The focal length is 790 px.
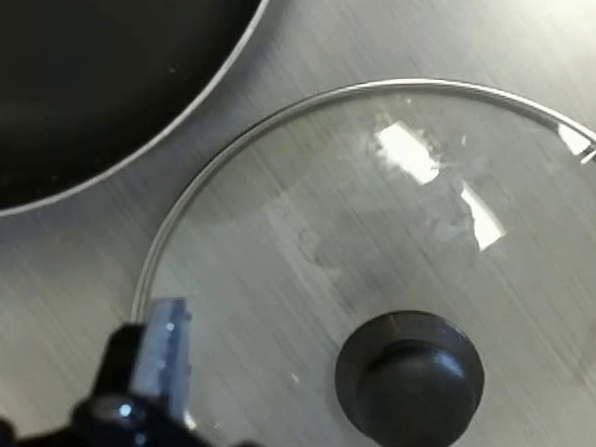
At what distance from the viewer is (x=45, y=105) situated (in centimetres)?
36.3

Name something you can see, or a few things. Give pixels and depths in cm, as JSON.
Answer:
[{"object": "knob", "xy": [408, 382], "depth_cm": 30.6}, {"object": "lid", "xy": [412, 273], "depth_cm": 36.4}]

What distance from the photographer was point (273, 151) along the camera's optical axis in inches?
14.17

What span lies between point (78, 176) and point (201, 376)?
13.2 centimetres

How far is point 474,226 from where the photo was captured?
1.177ft

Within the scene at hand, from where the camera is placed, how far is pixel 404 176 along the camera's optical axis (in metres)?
0.357

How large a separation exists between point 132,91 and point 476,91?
15.2 cm

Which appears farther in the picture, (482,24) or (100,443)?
(482,24)

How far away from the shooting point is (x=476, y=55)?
349 mm

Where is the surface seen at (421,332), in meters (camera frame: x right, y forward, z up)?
(0.049, 0.319, -0.044)

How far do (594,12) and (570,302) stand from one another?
12.6 cm

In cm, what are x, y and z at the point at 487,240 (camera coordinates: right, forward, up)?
(8.4, 35.9, -0.8)

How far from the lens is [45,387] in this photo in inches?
15.21

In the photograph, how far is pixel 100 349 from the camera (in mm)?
381

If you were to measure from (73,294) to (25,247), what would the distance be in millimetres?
32

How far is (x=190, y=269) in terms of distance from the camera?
1.219 feet

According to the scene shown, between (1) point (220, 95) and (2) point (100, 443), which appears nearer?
(2) point (100, 443)
